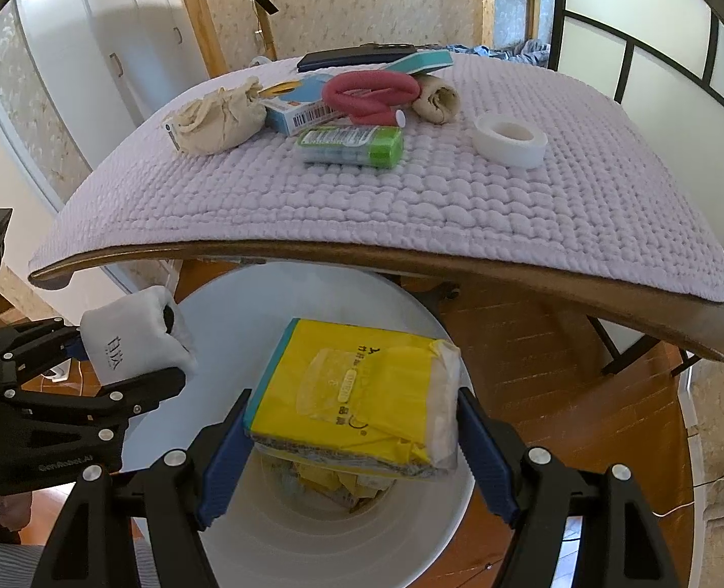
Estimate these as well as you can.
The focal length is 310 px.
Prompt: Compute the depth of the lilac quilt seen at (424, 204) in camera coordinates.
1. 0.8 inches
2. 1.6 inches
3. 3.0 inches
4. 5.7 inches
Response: 4

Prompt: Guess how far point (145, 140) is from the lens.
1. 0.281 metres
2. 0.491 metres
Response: 1

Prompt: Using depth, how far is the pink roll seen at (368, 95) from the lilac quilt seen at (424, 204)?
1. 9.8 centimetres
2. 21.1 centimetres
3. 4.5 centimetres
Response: 1

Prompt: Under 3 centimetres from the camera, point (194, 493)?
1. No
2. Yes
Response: 1

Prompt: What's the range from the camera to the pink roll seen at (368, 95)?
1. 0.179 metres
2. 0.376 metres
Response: 1

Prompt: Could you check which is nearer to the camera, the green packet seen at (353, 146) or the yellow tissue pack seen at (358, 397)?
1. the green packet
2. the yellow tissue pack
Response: 2

